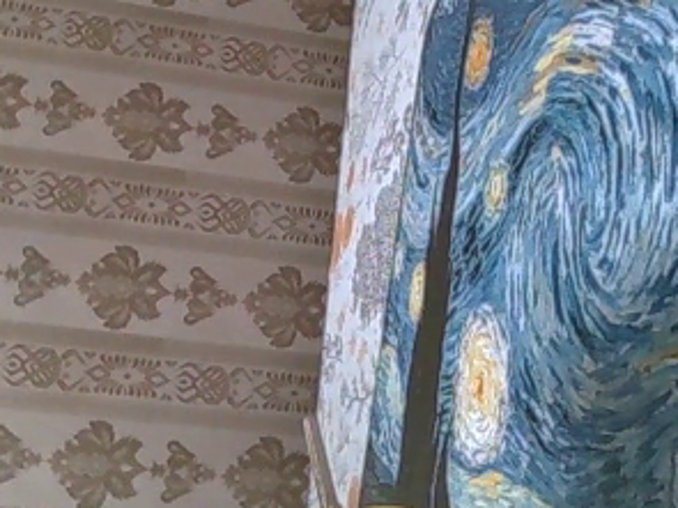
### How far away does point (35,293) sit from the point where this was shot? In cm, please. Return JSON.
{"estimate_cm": 72.6}

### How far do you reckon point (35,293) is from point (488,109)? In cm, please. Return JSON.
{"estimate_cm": 64.4}

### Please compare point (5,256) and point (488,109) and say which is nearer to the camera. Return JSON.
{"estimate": "point (488,109)"}

